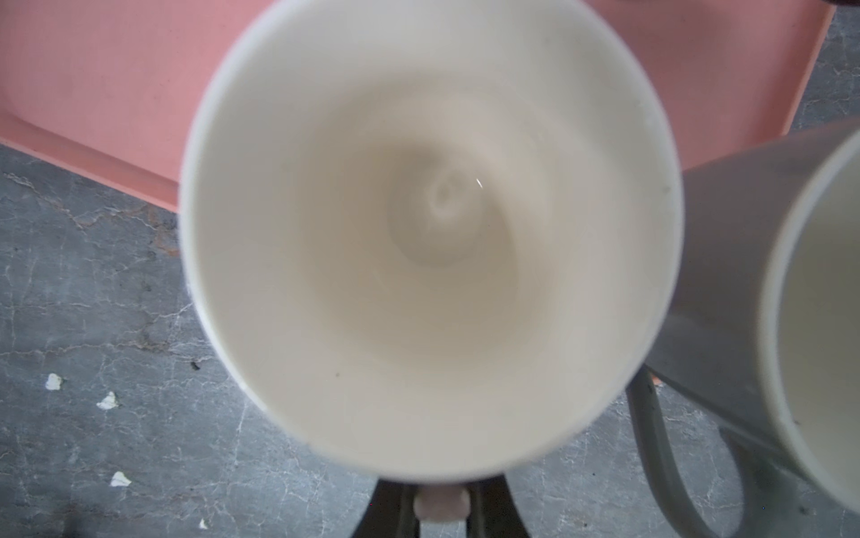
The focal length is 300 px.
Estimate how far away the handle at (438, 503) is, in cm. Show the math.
True size ≈ 1.2 cm
Endpoints: (414, 504), (469, 503)
Apparent size = √((469 - 414)² + (504 - 503)²) = 55 px
Depth = focal length · true size / apparent size = 300 · 1.2 / 55 = 6.5 cm
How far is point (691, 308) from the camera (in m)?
0.074
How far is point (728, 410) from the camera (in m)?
0.071
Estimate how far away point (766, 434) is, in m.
0.063
